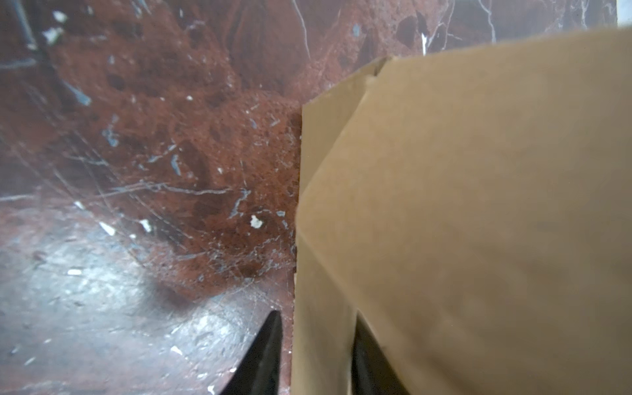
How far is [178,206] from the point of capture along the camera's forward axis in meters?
0.09

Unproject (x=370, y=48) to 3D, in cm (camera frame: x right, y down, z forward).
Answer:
(2.9, -7.3, 11.8)

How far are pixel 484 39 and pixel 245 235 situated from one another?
0.21 m

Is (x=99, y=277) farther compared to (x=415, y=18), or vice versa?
(x=415, y=18)

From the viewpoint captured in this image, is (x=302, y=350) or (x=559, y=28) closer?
(x=302, y=350)

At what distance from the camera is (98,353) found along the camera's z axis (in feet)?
0.28

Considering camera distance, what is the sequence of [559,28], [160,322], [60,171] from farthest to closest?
[559,28] > [160,322] > [60,171]

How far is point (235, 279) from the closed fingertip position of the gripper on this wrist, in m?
0.04

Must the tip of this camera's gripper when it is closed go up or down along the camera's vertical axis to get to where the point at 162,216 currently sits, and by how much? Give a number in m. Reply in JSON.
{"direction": "up", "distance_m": 0.043}

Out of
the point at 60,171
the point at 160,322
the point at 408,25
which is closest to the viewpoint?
the point at 60,171

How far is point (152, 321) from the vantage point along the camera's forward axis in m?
0.09

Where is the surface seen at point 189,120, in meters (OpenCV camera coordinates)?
(-0.049, -0.028, 0.087)

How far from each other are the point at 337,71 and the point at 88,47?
0.309ft

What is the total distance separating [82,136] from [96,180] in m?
0.01

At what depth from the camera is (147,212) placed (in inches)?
3.37

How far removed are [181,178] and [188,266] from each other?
3.5 centimetres

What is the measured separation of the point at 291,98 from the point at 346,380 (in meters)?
0.11

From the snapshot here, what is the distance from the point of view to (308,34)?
102 mm

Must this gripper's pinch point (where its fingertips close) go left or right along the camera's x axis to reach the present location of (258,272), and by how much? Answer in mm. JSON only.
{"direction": "left", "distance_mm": 27}

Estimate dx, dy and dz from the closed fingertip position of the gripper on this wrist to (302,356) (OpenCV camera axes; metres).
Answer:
(-0.005, 0.025, 0.019)

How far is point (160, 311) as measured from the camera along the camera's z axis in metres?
0.09

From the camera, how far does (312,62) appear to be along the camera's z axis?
105mm

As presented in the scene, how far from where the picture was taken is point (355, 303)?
8.2 cm

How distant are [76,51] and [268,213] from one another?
0.269 feet

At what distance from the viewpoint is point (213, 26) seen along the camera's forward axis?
0.09m

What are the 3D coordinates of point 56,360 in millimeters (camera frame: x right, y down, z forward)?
(-95, 56, 81)

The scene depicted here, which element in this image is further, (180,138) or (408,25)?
(408,25)
